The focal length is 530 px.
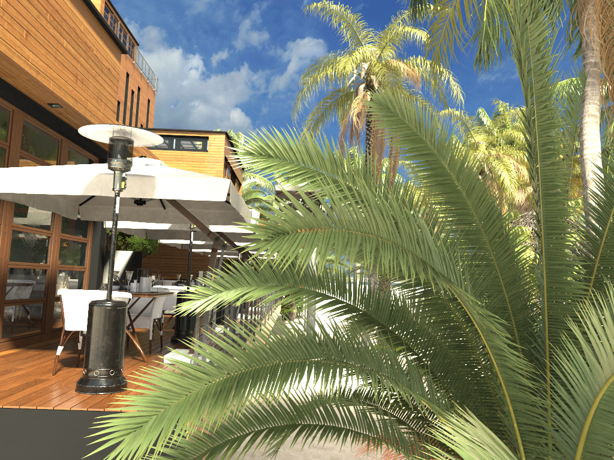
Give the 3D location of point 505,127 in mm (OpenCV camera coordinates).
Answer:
(14898, -6967, 39967)

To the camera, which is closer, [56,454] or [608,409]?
[608,409]

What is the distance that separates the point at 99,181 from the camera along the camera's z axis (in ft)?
16.4

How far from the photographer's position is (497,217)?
4302mm

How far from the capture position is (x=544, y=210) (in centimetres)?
294

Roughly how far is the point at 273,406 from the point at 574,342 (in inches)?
71.3

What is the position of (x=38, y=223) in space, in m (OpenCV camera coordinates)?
(-3.50, 0.05, 6.93)

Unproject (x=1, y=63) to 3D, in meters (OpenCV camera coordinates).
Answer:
(-3.04, -1.55, 5.28)

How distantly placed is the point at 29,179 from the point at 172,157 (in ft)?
58.6

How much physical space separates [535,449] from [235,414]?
1764 millimetres

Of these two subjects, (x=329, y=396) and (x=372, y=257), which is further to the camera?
(x=329, y=396)

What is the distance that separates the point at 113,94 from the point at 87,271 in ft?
9.84

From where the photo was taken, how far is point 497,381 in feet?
11.2

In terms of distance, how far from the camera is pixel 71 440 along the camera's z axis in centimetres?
370

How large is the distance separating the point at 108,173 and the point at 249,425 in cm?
294

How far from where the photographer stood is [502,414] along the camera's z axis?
3.68 metres

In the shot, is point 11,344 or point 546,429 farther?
point 11,344

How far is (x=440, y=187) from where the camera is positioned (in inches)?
158

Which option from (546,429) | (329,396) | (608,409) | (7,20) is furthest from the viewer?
(7,20)

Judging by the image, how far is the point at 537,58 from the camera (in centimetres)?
235

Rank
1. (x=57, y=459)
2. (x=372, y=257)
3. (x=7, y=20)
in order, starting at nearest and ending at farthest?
1. (x=372, y=257)
2. (x=57, y=459)
3. (x=7, y=20)

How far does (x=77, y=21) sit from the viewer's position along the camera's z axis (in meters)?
7.50

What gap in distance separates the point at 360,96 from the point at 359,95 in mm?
52
